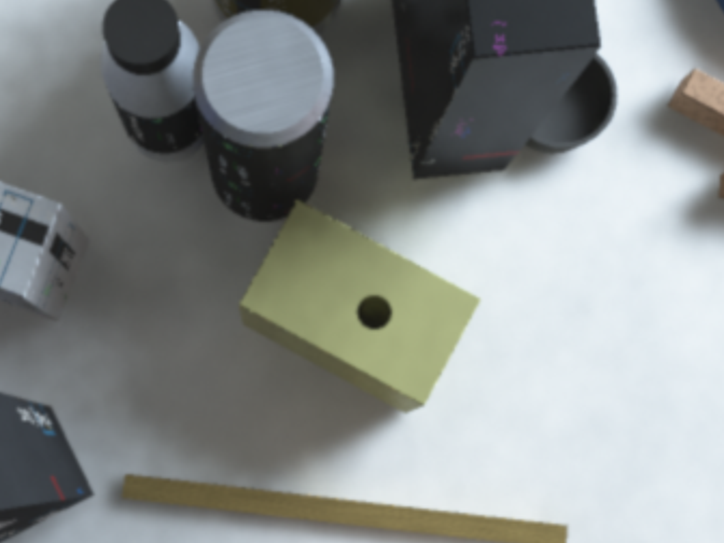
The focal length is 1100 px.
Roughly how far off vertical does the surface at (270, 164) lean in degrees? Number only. 0
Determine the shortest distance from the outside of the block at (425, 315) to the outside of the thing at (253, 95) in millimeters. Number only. 7
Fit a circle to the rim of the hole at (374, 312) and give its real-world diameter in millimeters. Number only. 15
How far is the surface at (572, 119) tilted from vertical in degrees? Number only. 90
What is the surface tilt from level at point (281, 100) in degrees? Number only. 0
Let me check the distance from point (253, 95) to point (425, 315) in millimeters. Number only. 124
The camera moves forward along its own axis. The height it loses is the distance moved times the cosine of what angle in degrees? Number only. 11
